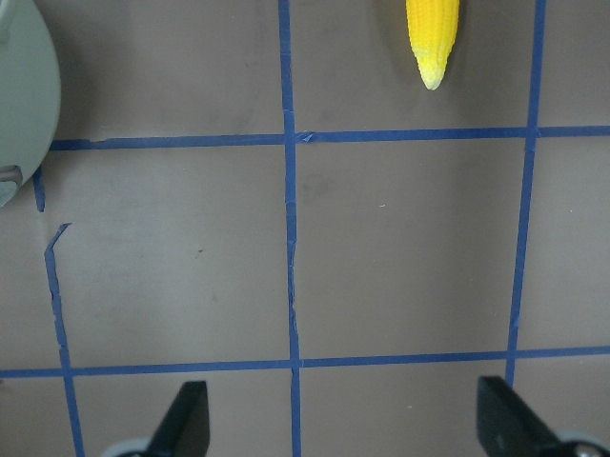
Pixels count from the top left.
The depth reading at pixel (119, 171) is 0.432 meters.
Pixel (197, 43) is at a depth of 0.408 meters.
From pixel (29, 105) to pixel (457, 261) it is 0.432 meters.
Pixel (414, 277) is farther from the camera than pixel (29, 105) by 0.080 meters.
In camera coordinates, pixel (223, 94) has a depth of 0.419 meters.
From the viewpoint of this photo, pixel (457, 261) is 0.464 meters away.
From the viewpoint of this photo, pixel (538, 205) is 0.453 meters away.
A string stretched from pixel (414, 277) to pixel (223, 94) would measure 0.266 meters.
